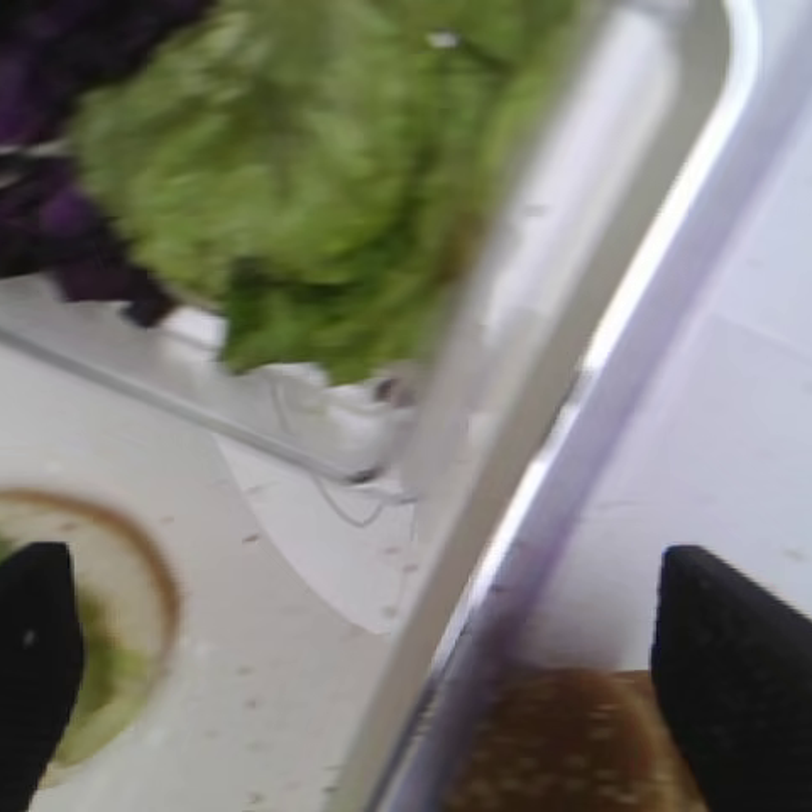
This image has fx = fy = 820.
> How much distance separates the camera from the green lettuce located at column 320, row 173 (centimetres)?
19.5 cm
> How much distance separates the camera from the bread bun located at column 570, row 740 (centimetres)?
18.2 cm
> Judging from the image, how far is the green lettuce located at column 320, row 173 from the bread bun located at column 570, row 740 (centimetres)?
14.0 cm
